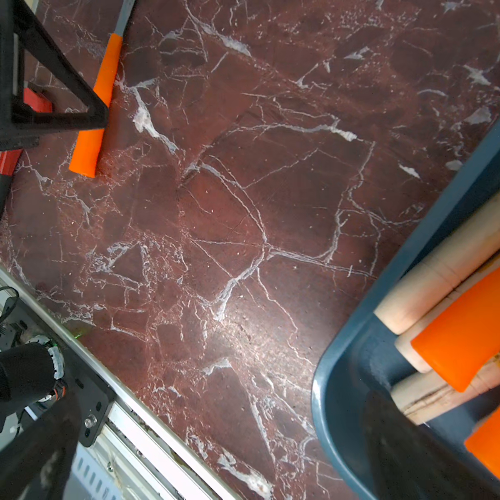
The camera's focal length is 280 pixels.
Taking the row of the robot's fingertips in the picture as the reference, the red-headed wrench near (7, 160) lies above it.
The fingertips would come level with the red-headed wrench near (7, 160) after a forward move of 31 cm.
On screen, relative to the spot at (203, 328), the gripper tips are lower.
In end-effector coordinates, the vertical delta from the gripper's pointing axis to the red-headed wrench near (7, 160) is 2 cm up.
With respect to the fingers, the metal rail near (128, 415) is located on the left.
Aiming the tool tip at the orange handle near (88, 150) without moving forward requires 14 cm to the left and 4 cm up.
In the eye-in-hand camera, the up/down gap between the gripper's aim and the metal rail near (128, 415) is 20 cm down.
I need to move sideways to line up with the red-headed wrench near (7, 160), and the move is 28 cm to the left.
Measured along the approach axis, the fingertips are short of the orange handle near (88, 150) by 25 cm.
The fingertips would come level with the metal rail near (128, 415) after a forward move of 13 cm.
